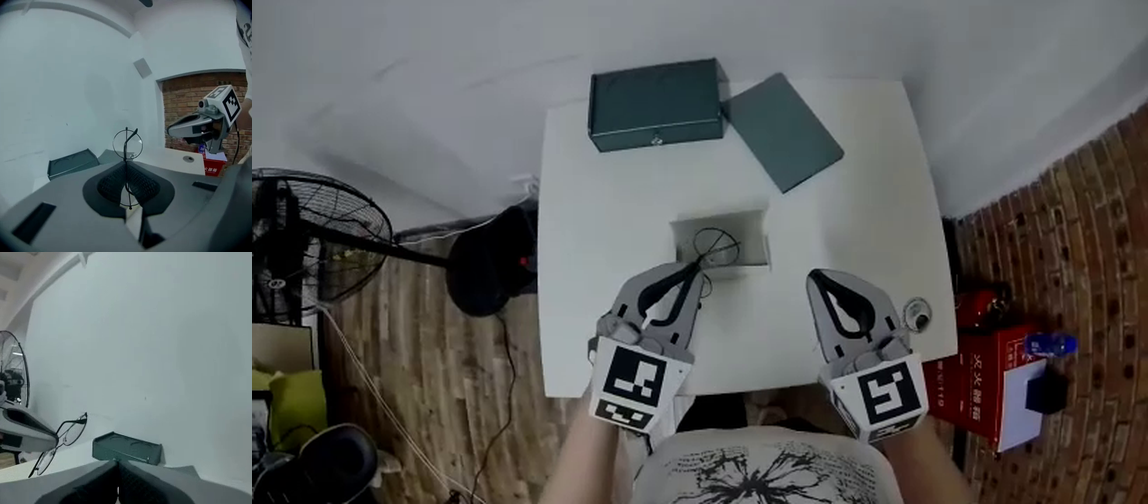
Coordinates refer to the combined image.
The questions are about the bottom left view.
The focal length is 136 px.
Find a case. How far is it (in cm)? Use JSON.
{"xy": [127, 450], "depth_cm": 49.4}
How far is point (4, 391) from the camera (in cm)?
18.6
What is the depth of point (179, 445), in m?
0.480
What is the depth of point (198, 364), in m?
0.454
